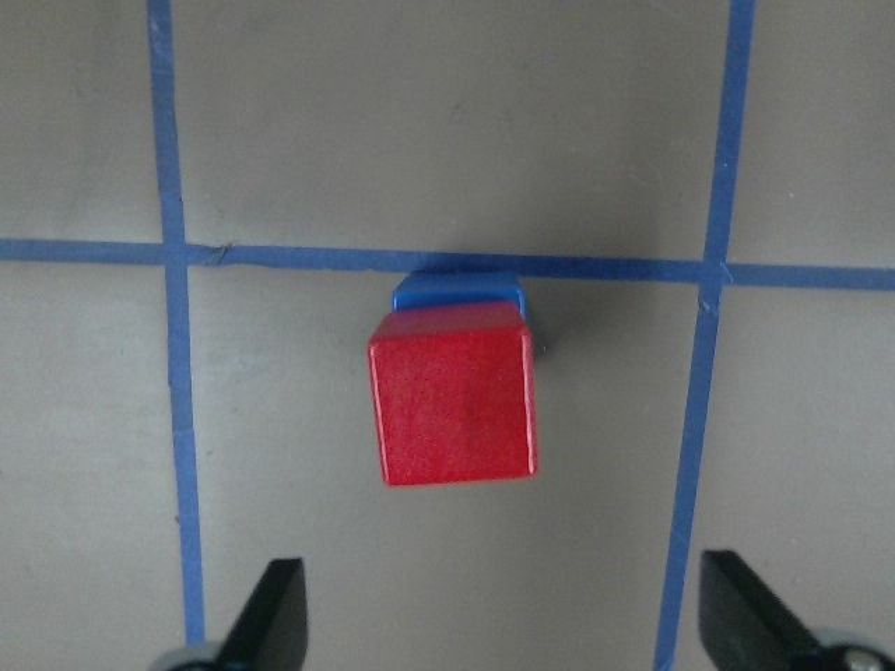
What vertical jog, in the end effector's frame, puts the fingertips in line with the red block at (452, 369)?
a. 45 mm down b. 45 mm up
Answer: b
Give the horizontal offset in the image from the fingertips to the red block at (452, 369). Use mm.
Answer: 12 mm to the left.
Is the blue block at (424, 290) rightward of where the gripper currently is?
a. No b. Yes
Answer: a
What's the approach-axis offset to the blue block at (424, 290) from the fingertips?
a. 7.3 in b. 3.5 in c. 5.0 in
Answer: b
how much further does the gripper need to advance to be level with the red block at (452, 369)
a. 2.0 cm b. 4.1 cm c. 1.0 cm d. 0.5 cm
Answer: b
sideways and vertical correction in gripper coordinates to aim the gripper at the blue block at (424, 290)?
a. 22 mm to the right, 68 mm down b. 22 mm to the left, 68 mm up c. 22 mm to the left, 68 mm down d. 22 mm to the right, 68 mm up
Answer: b
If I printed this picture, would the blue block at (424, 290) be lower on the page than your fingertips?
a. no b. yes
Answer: a
